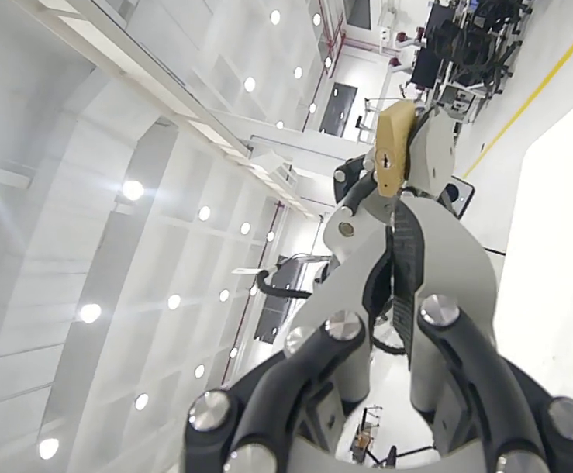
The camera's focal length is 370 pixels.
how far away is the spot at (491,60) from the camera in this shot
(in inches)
approximately 163.6 inches
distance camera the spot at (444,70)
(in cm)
approximately 471.8 centimeters
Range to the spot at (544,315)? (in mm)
approximately 409 millimeters
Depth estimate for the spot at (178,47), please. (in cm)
approximately 456.9 centimeters
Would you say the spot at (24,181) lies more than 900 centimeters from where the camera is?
nope
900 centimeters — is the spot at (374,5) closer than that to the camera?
yep
